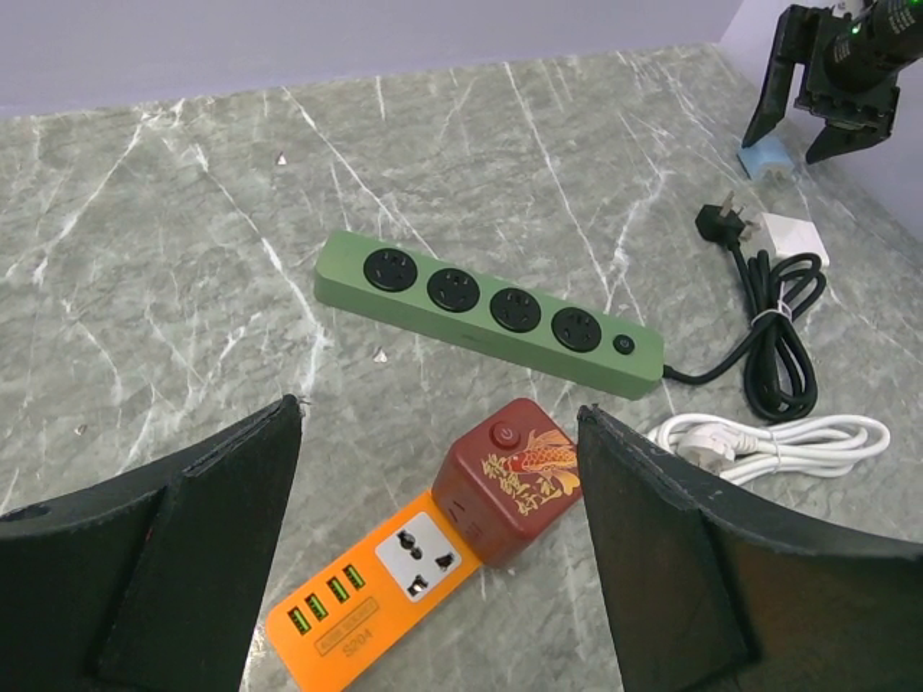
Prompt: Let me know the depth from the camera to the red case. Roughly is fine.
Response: 0.26 m

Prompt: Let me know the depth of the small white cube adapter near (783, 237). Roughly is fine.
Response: 0.50 m

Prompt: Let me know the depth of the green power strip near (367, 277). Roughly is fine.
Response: 0.38 m

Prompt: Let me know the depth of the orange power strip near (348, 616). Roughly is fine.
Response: 0.27 m

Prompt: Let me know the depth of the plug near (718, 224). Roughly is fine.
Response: 0.51 m

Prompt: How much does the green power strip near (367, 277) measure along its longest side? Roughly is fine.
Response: 0.25 m

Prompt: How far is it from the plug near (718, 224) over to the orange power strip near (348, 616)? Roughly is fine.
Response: 0.45 m

